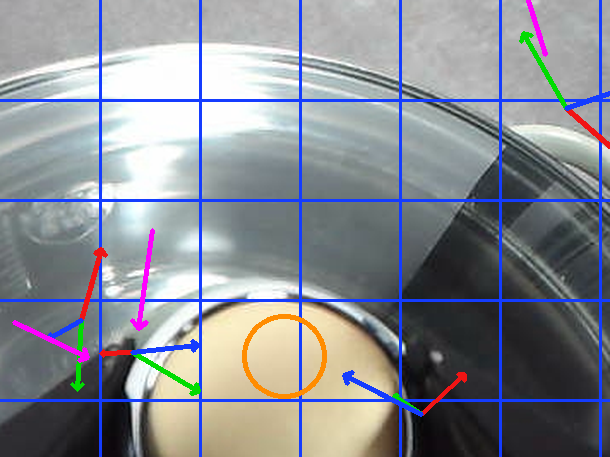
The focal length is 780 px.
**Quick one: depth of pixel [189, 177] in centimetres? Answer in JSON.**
{"value_cm": 21.5}

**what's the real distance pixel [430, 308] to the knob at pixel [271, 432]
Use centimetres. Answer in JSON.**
{"value_cm": 12.9}

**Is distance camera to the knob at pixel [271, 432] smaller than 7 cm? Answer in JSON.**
{"value": false}

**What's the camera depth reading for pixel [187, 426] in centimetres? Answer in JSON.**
{"value_cm": 10.3}

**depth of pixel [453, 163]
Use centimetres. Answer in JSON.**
{"value_cm": 21.5}

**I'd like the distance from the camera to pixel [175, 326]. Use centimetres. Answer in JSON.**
{"value_cm": 11.3}

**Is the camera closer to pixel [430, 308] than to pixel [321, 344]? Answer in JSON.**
{"value": false}

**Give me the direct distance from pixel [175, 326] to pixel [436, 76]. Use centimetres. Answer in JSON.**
{"value_cm": 32.3}

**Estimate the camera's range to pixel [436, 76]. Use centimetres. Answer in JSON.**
{"value_cm": 40.9}

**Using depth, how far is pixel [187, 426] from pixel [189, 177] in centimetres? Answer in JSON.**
{"value_cm": 12.0}

